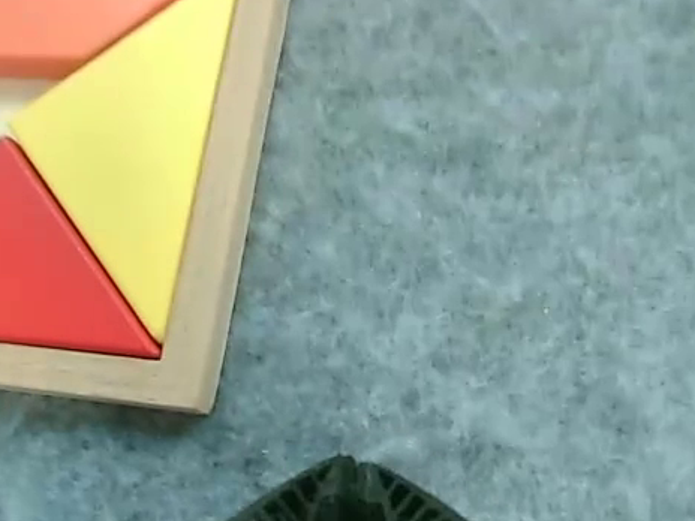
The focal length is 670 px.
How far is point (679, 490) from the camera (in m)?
0.137
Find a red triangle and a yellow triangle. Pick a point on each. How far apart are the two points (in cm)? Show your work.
Red triangle: pixel (0, 267), depth ≈ 15.0 cm
Yellow triangle: pixel (114, 138), depth ≈ 15.5 cm
Gap across the image ≈ 3.8 cm
Depth gap = 15.5 - 15.0 = 0.5 cm
Total distance = √(gap across the image² + depth gap²) = √(3.8² + 0.5²) = 3.8 cm
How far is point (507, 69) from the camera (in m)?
0.159
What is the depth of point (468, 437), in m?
0.142
